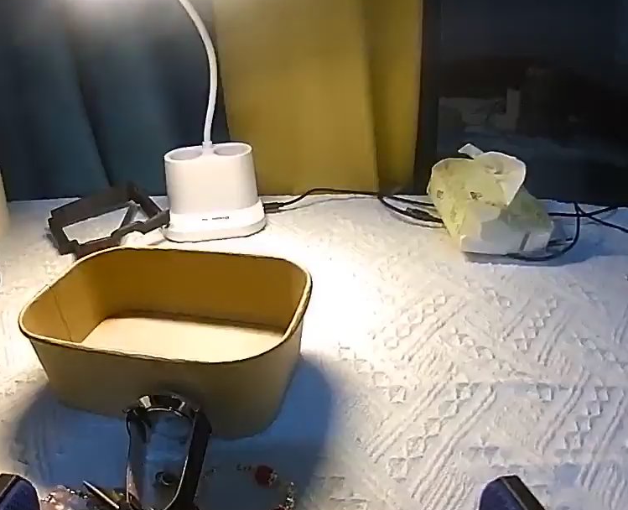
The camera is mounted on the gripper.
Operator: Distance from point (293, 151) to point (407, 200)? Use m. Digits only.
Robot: 0.14
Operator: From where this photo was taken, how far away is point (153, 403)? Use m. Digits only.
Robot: 0.24
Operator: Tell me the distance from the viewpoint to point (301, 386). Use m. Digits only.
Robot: 0.30
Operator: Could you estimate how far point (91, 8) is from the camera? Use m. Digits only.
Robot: 0.50
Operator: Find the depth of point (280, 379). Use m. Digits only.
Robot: 0.26
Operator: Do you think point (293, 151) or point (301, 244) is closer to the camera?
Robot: point (301, 244)
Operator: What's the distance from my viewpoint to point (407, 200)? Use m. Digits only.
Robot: 0.57
